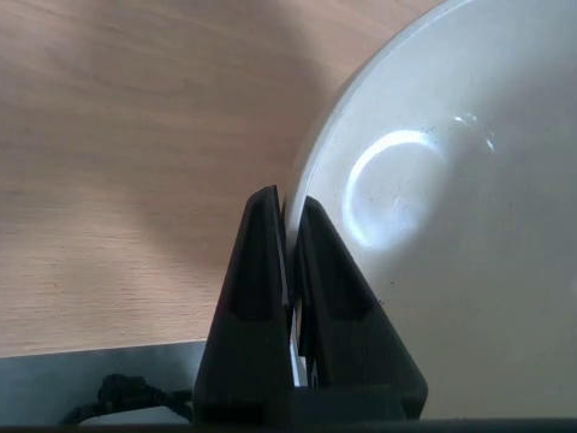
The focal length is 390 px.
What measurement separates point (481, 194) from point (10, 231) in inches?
7.16

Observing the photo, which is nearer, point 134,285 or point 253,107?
point 134,285

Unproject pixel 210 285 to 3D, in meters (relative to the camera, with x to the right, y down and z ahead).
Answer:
(-0.031, 0.027, 0.151)

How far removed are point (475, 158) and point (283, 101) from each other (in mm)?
89

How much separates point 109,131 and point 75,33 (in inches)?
1.50

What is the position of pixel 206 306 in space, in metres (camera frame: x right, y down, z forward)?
(-0.032, 0.035, 0.149)

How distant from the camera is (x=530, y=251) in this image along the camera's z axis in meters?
0.18

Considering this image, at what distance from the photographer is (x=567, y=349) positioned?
0.16m

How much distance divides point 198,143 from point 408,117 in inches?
3.27

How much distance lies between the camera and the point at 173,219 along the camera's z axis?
146 mm

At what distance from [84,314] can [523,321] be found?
170mm

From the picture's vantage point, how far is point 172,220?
0.15 m

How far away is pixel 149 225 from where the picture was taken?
140 mm

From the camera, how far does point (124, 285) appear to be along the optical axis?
131 millimetres

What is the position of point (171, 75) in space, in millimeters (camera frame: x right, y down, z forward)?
(-48, -58, 156)

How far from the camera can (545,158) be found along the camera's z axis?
169 millimetres

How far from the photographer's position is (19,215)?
0.12 metres

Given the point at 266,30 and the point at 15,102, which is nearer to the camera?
the point at 15,102

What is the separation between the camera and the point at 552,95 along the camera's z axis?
156mm

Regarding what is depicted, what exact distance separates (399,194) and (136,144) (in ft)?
0.36

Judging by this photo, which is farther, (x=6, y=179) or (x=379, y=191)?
(x=379, y=191)
